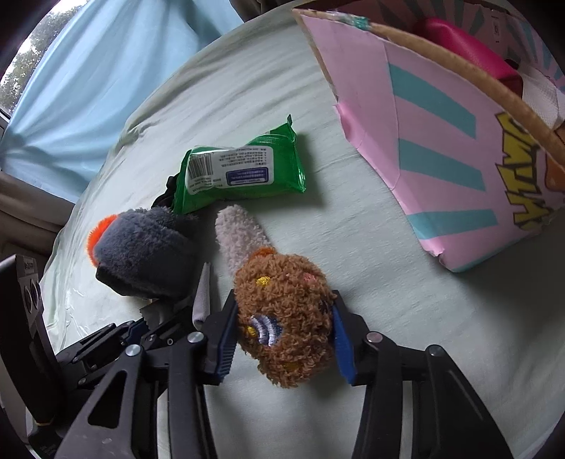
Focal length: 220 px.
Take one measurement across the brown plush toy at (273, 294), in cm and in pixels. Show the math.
Real size: about 4.5 cm
Edges: (237, 302), (327, 283)
Apparent size = sqrt((327 - 237)^2 + (302 - 283)^2) = 92 px
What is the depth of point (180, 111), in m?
0.327
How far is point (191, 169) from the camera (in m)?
0.153
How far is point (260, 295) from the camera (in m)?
0.097
